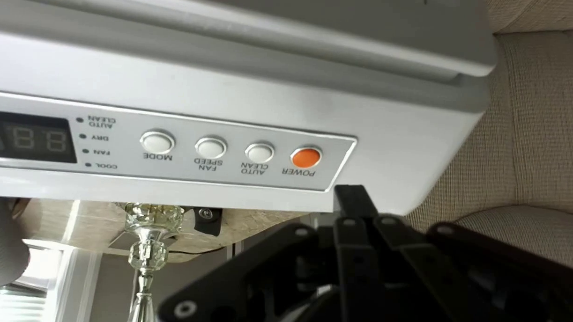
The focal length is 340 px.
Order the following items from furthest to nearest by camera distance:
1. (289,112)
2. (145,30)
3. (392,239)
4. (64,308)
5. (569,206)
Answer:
(64,308) → (569,206) → (289,112) → (145,30) → (392,239)

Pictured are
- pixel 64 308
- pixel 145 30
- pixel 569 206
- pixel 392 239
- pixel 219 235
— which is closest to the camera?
pixel 392 239

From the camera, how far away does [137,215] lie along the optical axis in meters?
0.668

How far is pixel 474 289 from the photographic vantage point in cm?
8.5

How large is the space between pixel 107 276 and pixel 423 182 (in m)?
1.328

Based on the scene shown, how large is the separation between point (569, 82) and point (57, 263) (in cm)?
148.4

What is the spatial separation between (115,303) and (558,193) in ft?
4.429

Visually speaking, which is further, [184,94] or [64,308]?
[64,308]

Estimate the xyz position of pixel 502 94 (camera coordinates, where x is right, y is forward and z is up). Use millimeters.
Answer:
(359, 569, 110)

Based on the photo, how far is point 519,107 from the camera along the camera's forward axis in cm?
56.2

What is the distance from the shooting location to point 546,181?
1.796ft

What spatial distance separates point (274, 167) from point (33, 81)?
0.117 m

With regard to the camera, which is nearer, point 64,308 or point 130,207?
point 130,207

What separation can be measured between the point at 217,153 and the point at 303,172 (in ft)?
0.173

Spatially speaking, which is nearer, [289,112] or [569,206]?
[289,112]

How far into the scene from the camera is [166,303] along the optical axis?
8.7cm

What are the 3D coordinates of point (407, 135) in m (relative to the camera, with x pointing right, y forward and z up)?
(0.068, 0.192, 0.014)

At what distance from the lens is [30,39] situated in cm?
13.1

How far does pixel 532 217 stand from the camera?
1.739 ft

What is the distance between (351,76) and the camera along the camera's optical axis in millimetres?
169

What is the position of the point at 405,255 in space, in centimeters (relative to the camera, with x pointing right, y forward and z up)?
(3.5, 9.9, -2.7)

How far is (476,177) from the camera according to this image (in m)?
0.547

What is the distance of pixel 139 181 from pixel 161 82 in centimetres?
6.7
